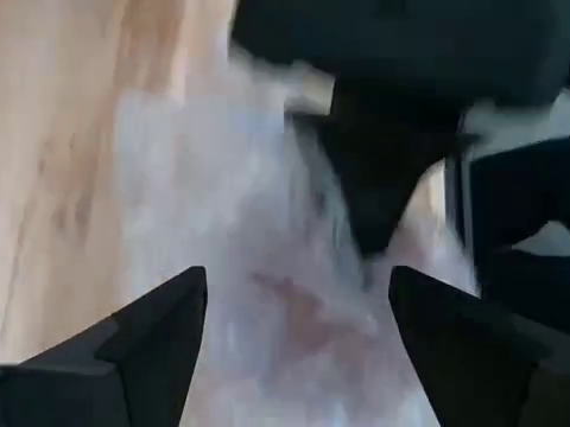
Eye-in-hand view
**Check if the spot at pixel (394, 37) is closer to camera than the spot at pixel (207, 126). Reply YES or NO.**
YES.

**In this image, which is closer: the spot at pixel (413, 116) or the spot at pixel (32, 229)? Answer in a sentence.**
Of the spot at pixel (413, 116) and the spot at pixel (32, 229), the camera is closer to the spot at pixel (413, 116).

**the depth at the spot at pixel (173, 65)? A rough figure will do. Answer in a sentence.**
The z-distance from the camera to the spot at pixel (173, 65) is 24 cm.

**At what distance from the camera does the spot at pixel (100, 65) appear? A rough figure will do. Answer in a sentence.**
Looking through the camera, the spot at pixel (100, 65) is about 23 cm away.

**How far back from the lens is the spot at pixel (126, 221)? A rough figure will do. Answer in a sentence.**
The z-distance from the camera to the spot at pixel (126, 221) is 22 cm.

